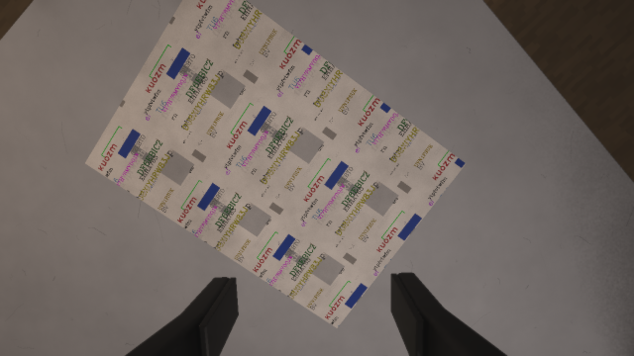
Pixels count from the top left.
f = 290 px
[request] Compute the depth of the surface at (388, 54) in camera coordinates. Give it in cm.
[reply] 26.0 cm
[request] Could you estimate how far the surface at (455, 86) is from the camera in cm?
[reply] 26.4 cm
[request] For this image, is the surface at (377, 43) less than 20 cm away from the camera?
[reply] no
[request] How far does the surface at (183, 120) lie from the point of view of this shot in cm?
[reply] 26.8 cm
